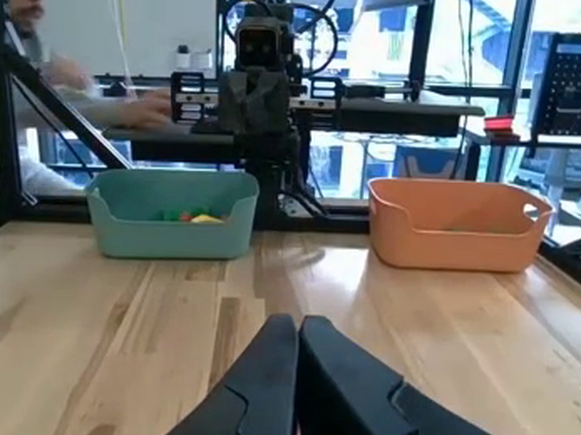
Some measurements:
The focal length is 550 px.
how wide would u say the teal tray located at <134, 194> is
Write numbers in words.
Eighteen centimetres.
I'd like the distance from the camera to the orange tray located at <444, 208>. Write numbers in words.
Seventy-four centimetres.
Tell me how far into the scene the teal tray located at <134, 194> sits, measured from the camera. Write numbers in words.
Seventy-three centimetres.
